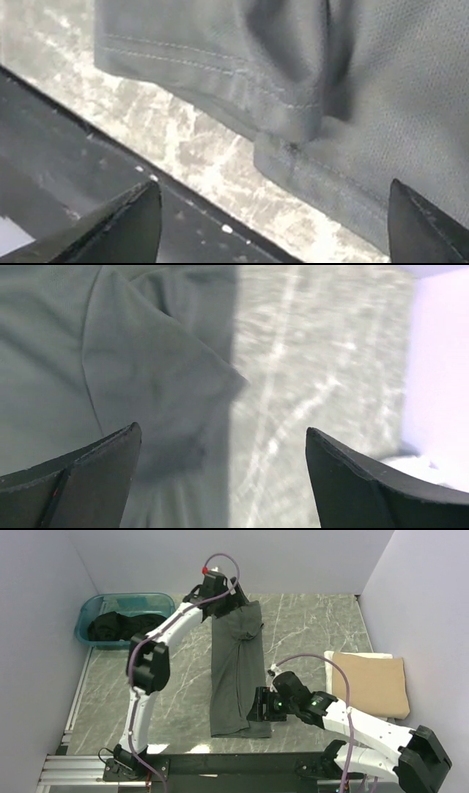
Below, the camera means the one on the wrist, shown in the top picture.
I'm aiming for the hem @ (310, 131): left or right from here?
right
How far does the arm still need to advance before the fingertips are even with the hem @ (310, 131), in cm?
5.9
